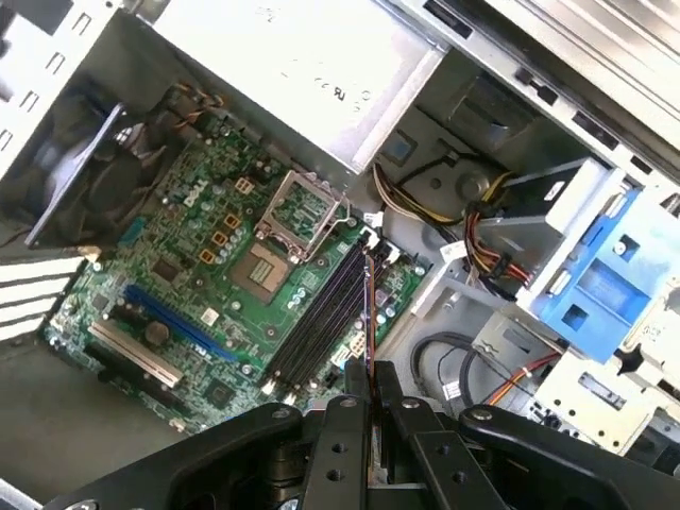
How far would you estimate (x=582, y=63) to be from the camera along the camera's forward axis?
0.200 meters

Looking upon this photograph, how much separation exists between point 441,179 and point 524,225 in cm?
13.4

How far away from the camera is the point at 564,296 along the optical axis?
21.1 cm

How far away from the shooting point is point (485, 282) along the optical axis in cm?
34.8

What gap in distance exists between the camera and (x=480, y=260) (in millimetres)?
341

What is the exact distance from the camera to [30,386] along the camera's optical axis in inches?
12.37

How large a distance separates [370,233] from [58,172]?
215 millimetres

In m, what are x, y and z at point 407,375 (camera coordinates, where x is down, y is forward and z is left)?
(0.106, 0.385, -0.061)

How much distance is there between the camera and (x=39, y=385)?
320mm

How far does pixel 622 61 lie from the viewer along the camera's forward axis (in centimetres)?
20.0

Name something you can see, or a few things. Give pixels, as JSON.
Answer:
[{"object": "ram", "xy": [368, 313]}]

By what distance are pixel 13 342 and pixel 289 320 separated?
225 millimetres

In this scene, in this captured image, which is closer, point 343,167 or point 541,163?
point 343,167

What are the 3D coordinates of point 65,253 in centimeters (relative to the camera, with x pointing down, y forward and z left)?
(-0.5, 32.4, 21.5)

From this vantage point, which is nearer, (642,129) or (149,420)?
(642,129)

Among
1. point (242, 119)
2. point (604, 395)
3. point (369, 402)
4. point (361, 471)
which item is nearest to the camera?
point (361, 471)

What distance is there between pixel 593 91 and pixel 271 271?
0.259 meters

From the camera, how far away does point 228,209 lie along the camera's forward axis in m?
0.359
